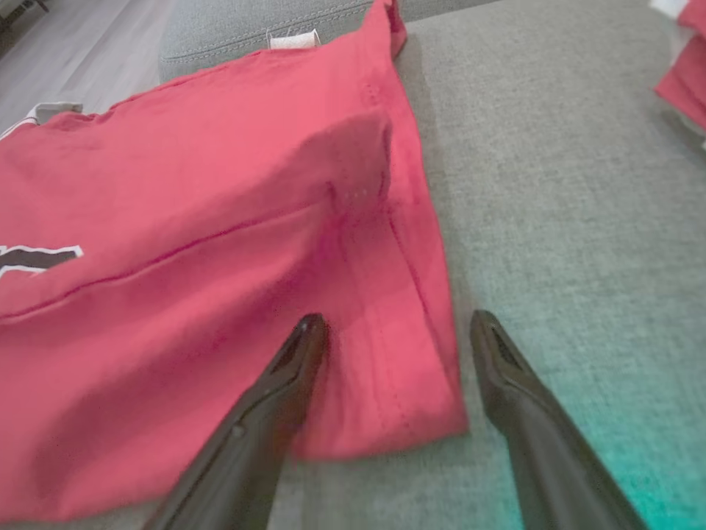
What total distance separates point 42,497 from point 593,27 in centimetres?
27.4

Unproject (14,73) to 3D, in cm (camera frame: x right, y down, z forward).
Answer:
(-154.6, -87.5, 179.7)

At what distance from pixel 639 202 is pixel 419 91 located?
0.103 metres

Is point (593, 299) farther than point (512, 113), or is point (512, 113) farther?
point (512, 113)

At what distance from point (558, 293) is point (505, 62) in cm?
12.1

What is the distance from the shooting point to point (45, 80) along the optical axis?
1.591 metres

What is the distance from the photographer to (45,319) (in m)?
0.120

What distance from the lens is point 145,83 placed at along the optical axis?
1.251 meters

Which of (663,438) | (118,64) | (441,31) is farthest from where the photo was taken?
(118,64)

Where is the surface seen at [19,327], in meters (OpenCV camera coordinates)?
(-0.108, 0.020, 0.123)

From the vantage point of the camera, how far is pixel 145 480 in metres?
0.096

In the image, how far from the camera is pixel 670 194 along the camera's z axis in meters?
0.099

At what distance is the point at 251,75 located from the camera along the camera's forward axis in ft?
0.717

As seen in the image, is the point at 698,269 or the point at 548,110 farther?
the point at 548,110

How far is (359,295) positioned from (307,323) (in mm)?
17

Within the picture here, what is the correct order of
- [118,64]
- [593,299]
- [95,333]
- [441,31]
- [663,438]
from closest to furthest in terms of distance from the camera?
[663,438]
[593,299]
[95,333]
[441,31]
[118,64]

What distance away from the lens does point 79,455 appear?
0.103m

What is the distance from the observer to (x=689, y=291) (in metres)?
0.083

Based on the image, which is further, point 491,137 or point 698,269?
point 491,137

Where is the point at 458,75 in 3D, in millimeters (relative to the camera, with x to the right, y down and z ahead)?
(48, -85, 165)

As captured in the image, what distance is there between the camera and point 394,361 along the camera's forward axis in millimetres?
88

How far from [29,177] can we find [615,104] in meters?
0.289
